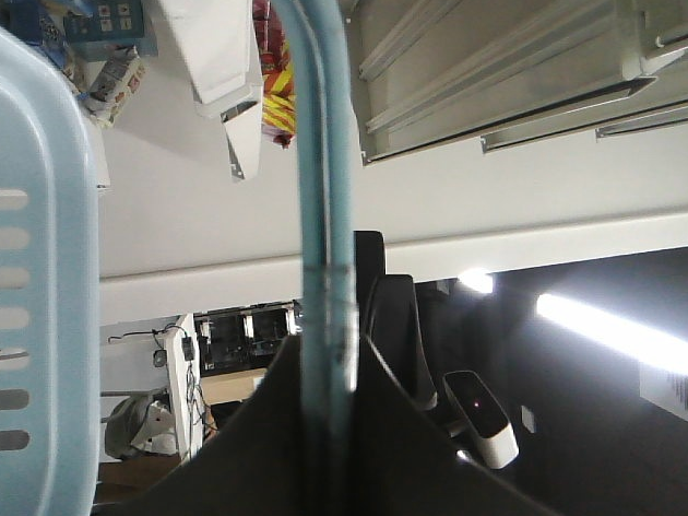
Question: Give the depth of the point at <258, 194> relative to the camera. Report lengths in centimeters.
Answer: 130 cm.

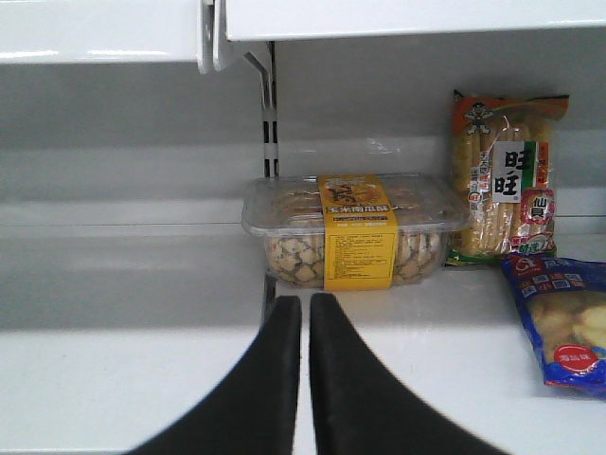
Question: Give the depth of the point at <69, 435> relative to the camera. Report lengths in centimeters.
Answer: 35 cm.

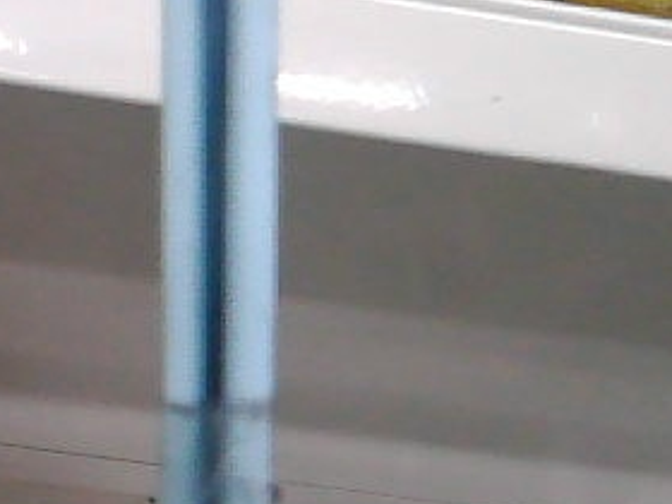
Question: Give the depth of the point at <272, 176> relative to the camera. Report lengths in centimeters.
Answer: 9 cm.

